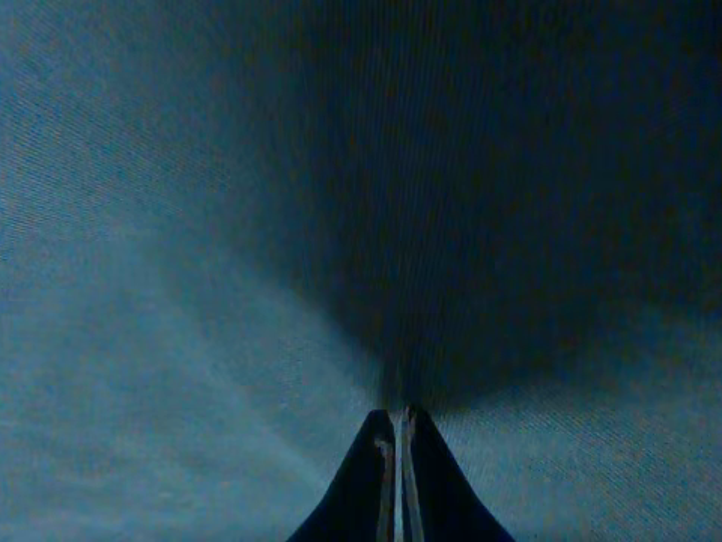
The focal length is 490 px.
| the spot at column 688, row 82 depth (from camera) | 6.6 centimeters |
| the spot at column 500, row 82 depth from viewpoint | 7.4 centimeters |
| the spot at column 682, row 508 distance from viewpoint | 9.4 centimeters |
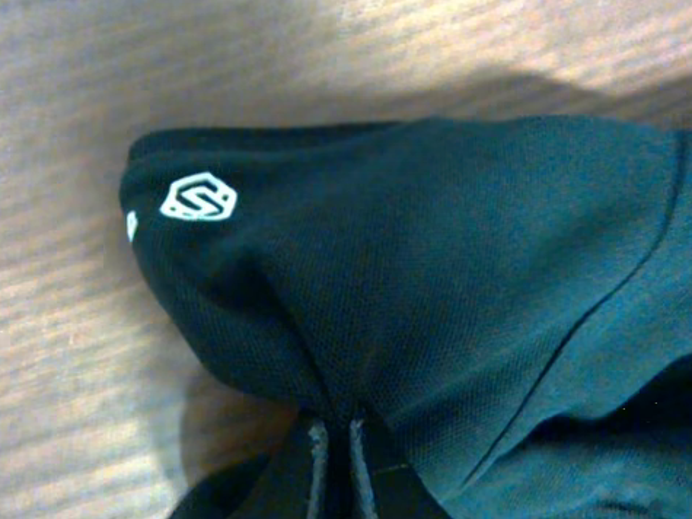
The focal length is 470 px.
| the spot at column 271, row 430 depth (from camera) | 15.3 centimeters |
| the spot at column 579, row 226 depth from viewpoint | 14.6 centimeters |
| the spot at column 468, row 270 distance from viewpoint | 13.7 centimeters |
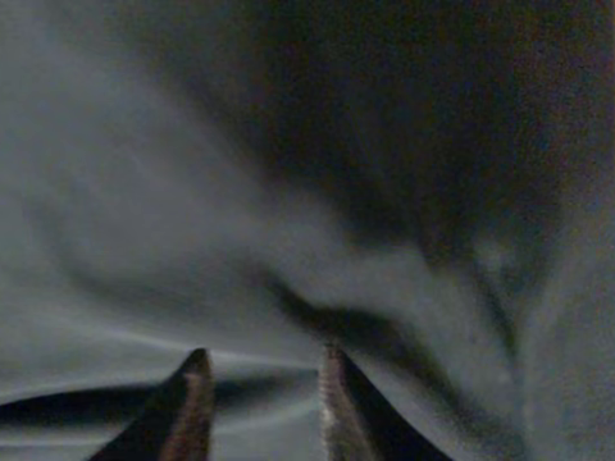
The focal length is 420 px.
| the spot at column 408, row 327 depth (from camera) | 14.4 centimeters |
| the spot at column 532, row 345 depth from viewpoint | 13.8 centimeters |
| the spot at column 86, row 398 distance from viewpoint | 18.6 centimeters |
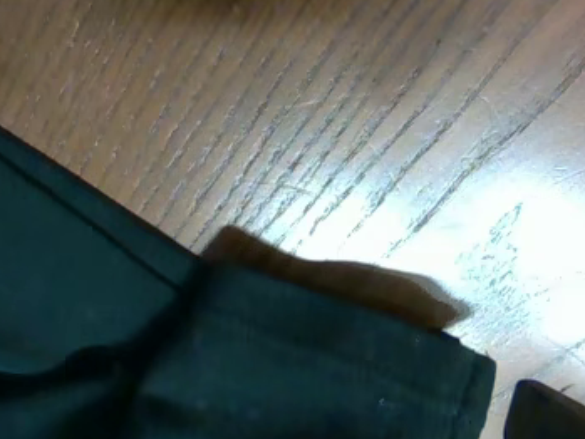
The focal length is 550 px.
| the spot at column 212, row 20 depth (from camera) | 13.4 centimeters |
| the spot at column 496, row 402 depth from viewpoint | 19.2 centimeters |
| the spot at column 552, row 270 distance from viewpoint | 16.9 centimeters |
